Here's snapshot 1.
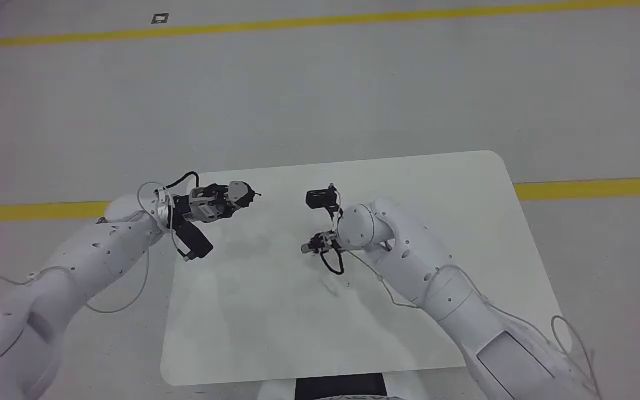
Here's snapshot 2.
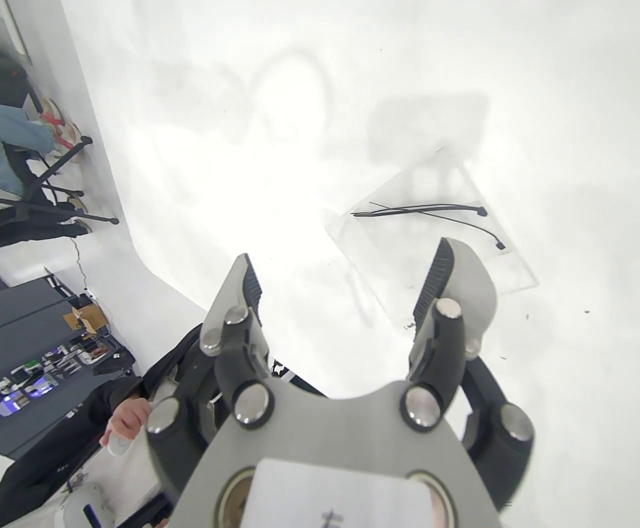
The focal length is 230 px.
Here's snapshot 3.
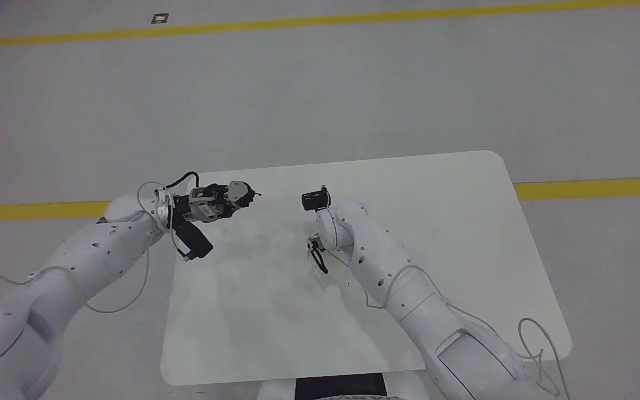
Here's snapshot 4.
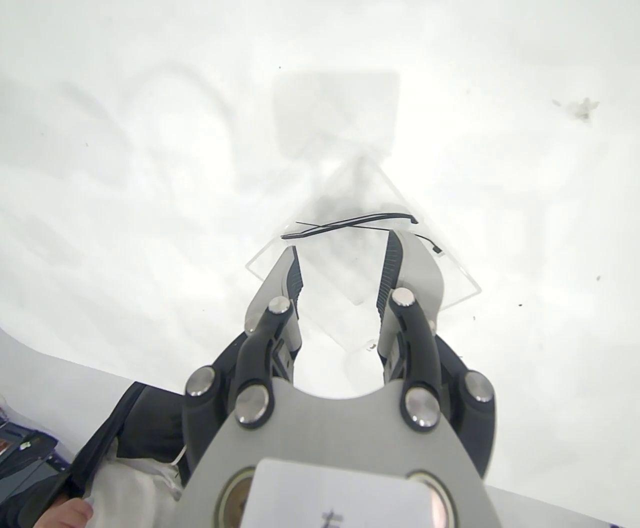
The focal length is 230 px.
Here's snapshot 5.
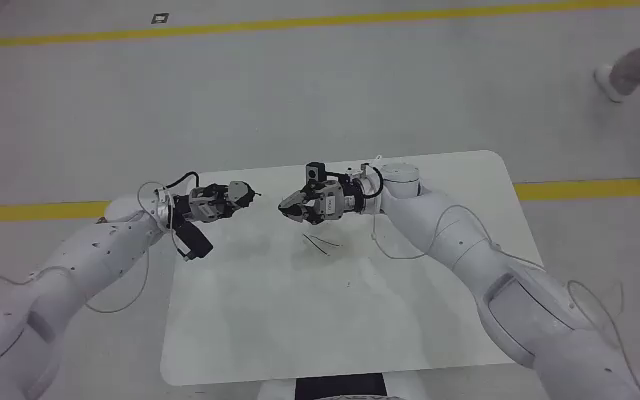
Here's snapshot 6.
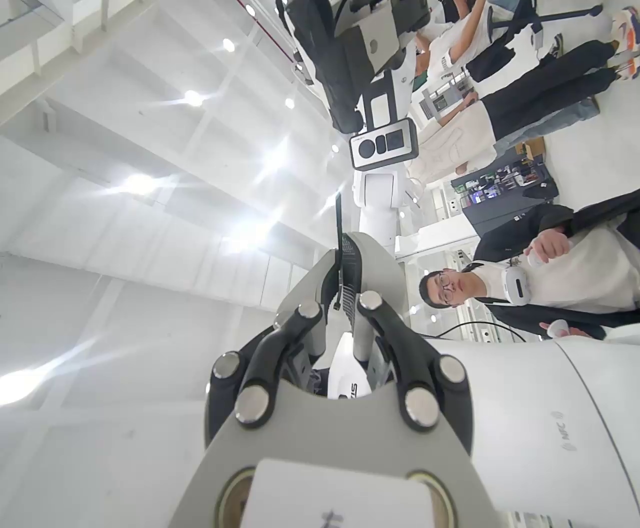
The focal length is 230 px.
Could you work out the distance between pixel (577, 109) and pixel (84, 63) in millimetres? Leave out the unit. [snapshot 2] 472
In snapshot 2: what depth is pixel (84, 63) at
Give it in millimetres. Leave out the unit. 260
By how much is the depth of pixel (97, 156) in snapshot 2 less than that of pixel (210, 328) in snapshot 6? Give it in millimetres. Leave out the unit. 2498
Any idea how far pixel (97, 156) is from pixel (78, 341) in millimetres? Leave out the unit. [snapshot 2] 3615
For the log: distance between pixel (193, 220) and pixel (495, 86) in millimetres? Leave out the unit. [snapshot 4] 210
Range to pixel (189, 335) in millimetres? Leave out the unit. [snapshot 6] 3986
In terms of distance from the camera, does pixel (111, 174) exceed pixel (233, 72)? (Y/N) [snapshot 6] N
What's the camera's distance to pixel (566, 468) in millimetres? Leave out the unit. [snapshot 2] 196
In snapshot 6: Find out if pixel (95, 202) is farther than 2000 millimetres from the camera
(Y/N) Y
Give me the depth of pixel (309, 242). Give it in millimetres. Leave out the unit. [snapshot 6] 6144
